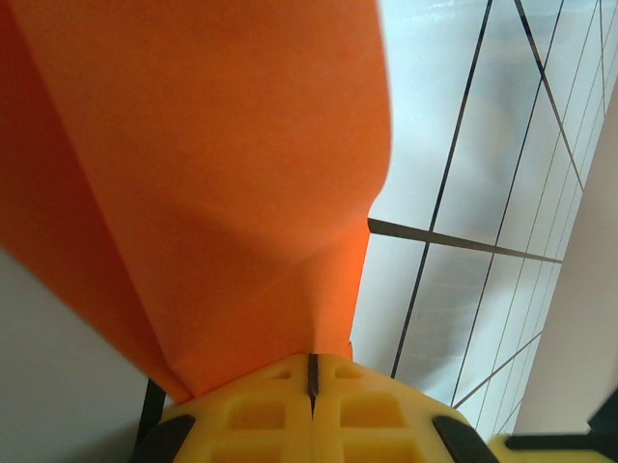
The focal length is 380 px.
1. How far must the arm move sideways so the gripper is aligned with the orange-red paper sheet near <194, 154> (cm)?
left by 2
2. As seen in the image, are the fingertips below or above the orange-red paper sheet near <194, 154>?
below
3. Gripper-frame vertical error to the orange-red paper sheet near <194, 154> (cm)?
up by 6
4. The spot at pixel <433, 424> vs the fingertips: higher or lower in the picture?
lower
